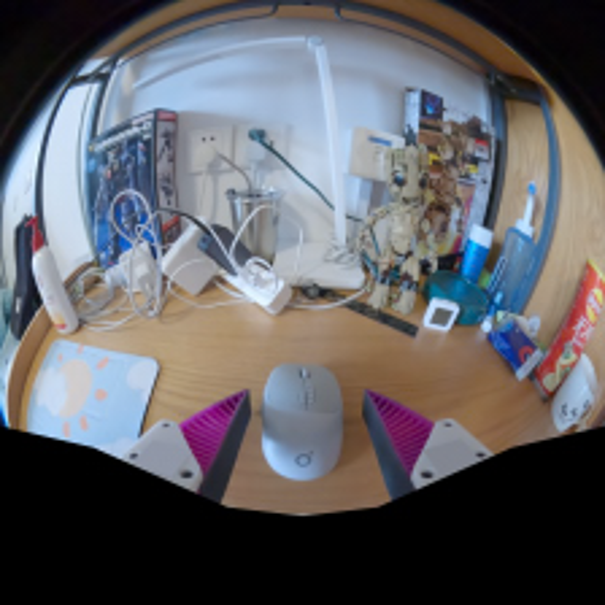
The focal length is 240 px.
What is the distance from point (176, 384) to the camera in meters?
0.206

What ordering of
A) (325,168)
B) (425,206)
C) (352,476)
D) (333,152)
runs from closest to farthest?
1. (352,476)
2. (333,152)
3. (425,206)
4. (325,168)

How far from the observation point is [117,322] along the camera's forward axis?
263 mm

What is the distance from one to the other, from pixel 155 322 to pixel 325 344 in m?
0.227

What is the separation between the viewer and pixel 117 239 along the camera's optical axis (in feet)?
1.097

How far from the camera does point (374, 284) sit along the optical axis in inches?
13.38

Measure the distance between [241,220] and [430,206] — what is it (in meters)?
0.317

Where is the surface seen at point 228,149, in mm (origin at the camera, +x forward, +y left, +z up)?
(332, 130, 263)

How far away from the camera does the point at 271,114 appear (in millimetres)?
305

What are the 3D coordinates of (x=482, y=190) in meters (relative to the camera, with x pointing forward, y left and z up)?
(0.310, -0.342, 0.213)

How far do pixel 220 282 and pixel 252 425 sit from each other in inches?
9.51

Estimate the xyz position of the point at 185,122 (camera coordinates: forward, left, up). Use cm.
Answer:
(29.0, 21.5, 32.6)

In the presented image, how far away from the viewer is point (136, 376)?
0.656 ft

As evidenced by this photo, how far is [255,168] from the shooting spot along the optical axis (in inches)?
14.05

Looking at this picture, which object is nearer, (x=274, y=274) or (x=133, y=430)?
(x=133, y=430)

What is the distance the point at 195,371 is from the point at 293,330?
4.91 inches

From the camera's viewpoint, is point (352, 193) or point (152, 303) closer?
point (152, 303)

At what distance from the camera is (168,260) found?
0.894 feet

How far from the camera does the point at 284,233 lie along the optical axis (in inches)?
17.18

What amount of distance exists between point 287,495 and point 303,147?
465 millimetres

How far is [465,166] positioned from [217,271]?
46.3 cm

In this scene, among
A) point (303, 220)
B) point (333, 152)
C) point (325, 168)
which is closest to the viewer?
point (333, 152)

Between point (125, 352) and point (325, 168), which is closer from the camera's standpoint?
point (125, 352)
